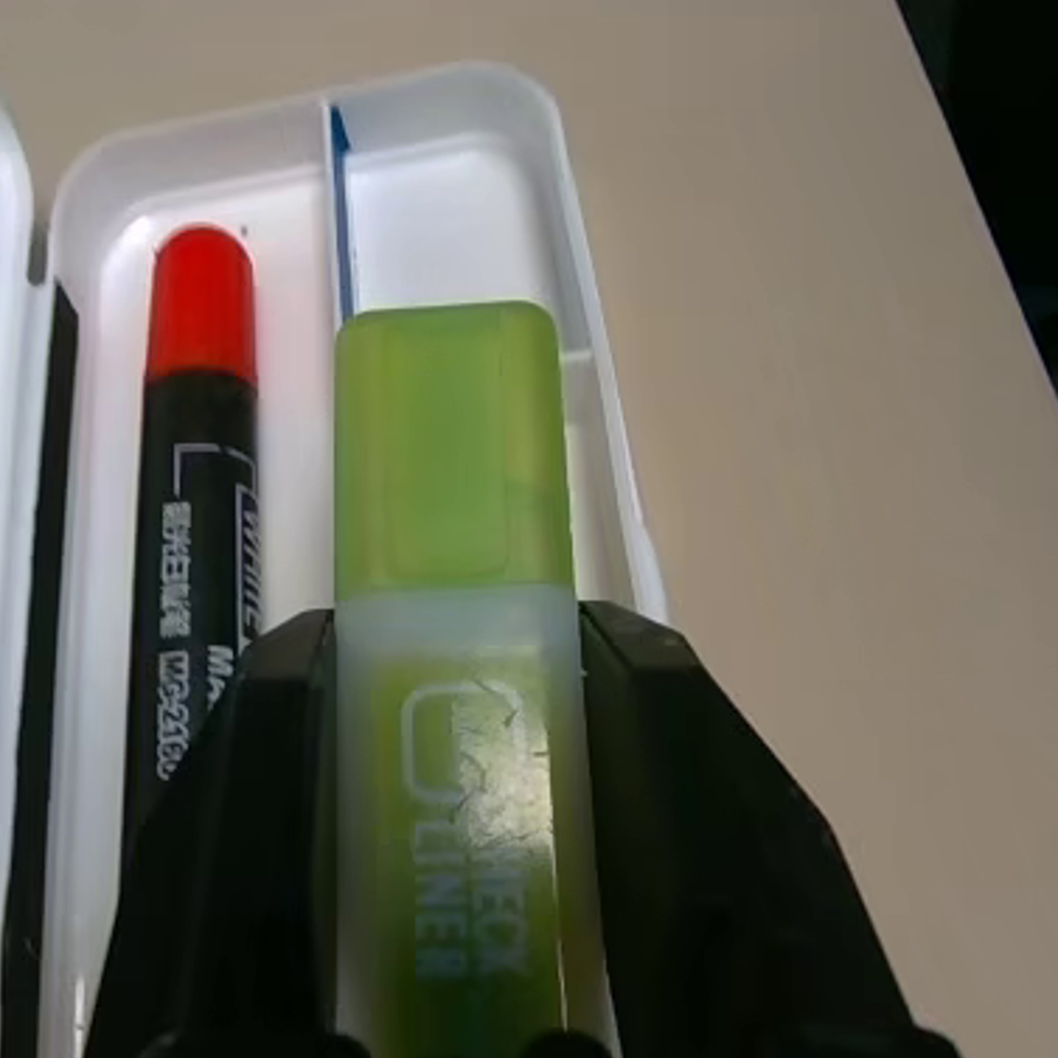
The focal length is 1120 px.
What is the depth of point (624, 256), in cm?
18.2
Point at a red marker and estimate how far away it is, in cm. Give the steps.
Position in the image: (197, 489)
Endpoints: (135, 548), (255, 554)
Size in the image = √((255 - 135)² + (554 - 548)²) = 120 px
Actual size ≈ 1.7 cm
Depth = focal length × actual size / size in the image = 1120 × 1.7 / 120 = 15.9 cm
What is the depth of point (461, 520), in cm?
10.8
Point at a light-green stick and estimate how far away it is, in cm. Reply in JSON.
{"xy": [450, 461], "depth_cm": 11.0}
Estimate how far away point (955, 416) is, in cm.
16.0
